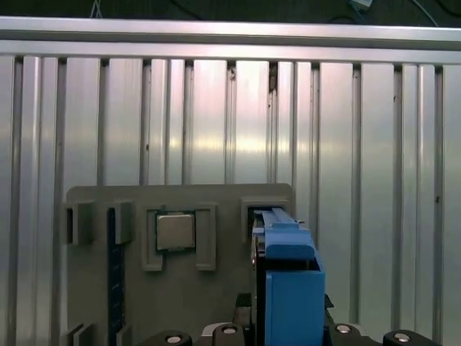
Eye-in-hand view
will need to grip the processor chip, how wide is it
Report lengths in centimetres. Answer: 3.2
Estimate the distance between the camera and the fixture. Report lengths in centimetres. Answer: 29.3
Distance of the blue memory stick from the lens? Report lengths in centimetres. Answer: 27.9
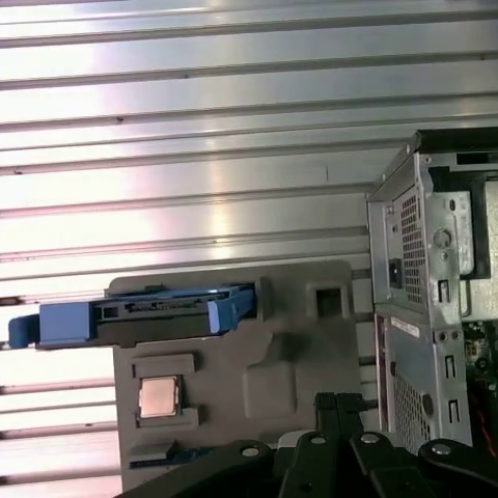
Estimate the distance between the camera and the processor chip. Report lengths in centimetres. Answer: 35.4
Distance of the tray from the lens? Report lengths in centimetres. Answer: 36.8
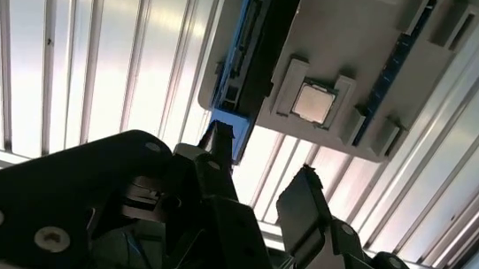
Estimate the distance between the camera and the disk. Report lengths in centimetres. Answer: 17.9
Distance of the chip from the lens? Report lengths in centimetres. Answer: 33.3
